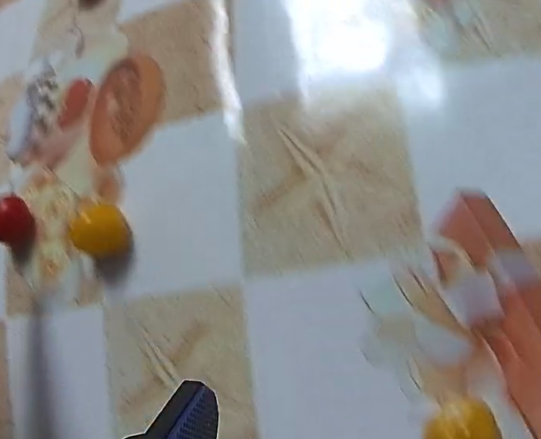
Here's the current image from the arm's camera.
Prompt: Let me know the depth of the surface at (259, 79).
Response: approximately 7.4 in

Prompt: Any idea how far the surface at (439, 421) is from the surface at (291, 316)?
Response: approximately 2.4 in

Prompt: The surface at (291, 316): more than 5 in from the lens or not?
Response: yes

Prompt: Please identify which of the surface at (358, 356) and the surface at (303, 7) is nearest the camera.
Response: the surface at (358, 356)

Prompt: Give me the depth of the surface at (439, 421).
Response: approximately 4.8 in

